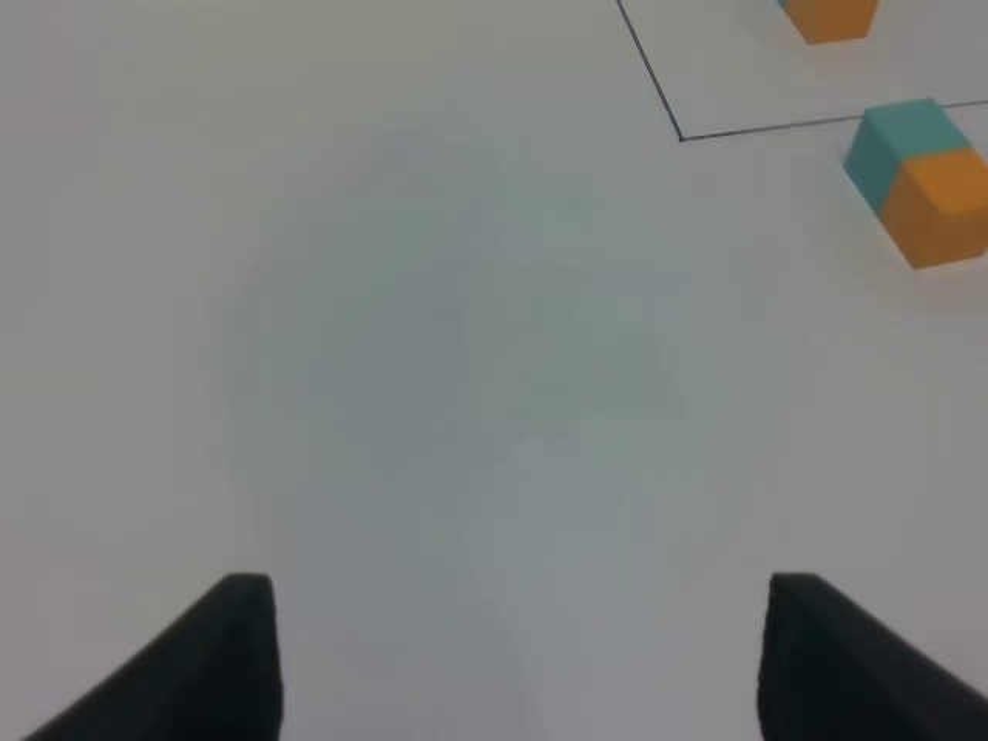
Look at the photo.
fingertips → the teal cube seen at 897,131: 44.6 cm.
required lateral move for the orange cube seen at 934,212: Right.
axial distance tip to the orange cube seen at 934,212: 34.9 cm.
